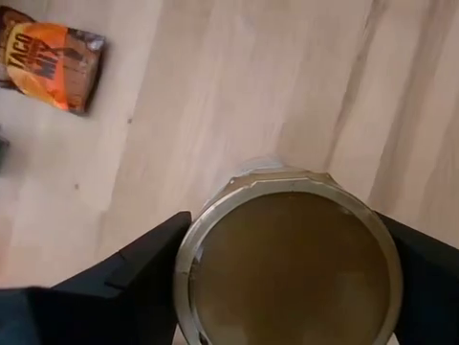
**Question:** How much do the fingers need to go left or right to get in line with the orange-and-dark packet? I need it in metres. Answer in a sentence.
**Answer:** It's 0.205m to the left.

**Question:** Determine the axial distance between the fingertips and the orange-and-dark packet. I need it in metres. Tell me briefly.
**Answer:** 0.212m from the fingertips.

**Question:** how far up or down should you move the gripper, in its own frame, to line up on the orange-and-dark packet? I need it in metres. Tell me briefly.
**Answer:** 0.062m up in the tool frame.

